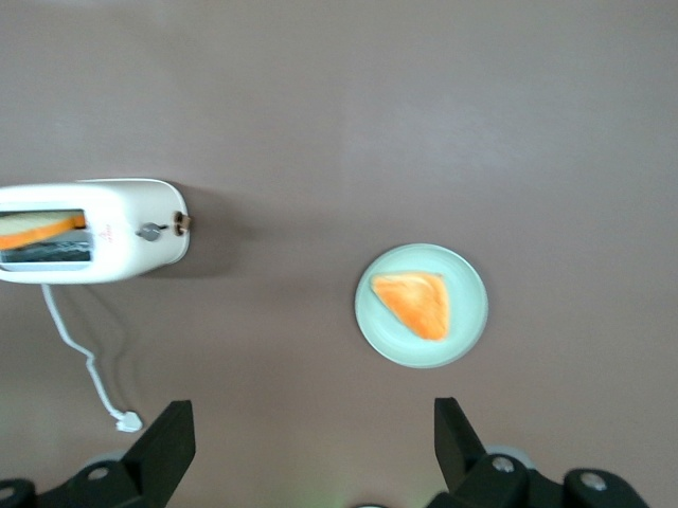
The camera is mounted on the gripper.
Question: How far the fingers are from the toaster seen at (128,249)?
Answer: 44.8 cm.

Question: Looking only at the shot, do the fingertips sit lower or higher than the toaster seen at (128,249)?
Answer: Lower.

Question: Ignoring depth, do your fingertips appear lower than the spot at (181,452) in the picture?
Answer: No.

